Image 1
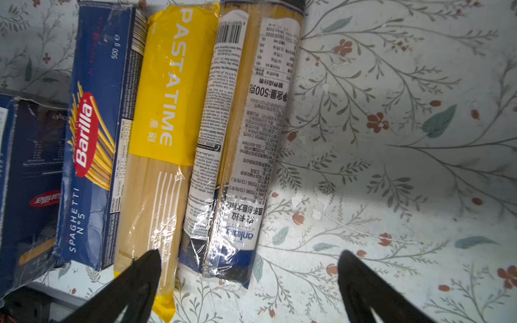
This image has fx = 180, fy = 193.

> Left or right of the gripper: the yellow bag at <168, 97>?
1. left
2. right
1
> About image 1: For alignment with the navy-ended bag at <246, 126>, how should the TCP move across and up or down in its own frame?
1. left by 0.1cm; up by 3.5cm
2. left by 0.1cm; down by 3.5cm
1
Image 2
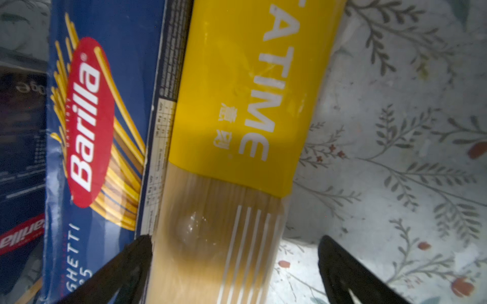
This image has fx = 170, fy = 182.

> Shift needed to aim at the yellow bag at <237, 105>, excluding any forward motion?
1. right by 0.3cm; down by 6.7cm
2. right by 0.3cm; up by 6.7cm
2
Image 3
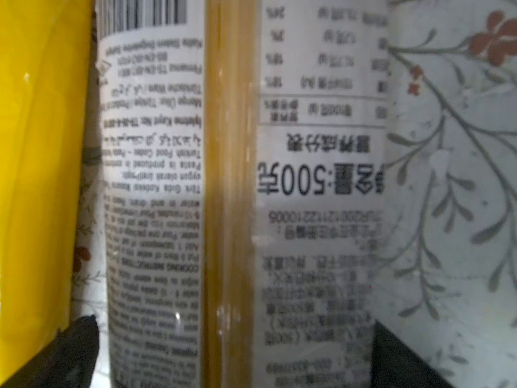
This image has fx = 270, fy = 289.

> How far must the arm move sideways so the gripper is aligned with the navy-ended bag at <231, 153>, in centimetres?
Right by 0.2cm
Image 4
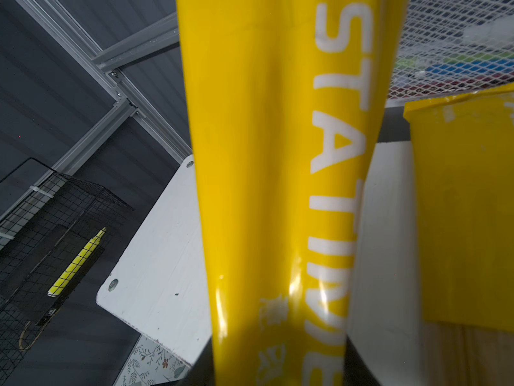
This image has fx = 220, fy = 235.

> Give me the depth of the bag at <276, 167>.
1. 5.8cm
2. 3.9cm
1
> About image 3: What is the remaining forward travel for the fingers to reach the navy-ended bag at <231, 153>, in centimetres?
0.5cm
